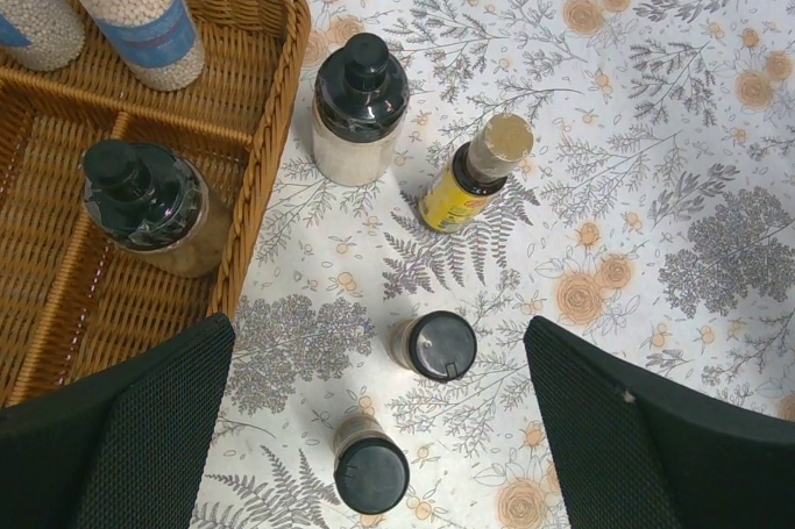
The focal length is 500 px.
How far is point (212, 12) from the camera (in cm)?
39.3
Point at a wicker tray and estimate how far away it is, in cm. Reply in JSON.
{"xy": [27, 306], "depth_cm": 35.3}
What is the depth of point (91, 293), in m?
0.351
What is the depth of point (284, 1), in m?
0.360
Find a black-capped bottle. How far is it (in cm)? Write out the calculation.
Position in the image: (154, 205)
Edge pixels: (128, 252), (180, 158)
Apparent span = √((180 - 128)² + (252 - 158)²) = 107 px
Real span ≈ 5.9 cm
Depth = focal length × real span / apparent span = 500 × 5.9 / 107 = 27.6 cm
